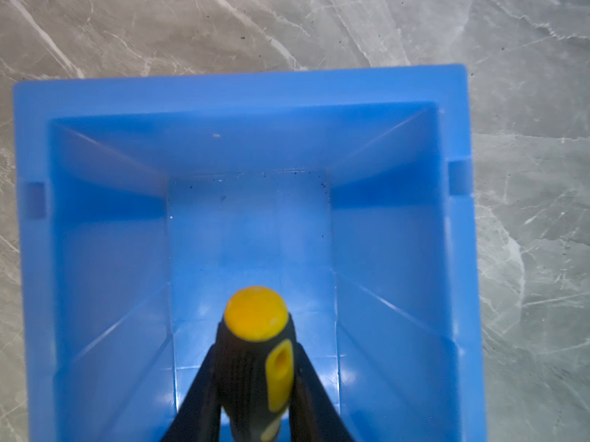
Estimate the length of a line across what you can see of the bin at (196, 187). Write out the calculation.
Real span ≈ 16.1 cm
Edges: (21, 270), (475, 252)
Span in pixels = √((475 - 21)² + (270 - 252)²) = 454 px
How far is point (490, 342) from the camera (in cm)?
20.5
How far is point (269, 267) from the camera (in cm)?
19.7
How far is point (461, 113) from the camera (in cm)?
9.1
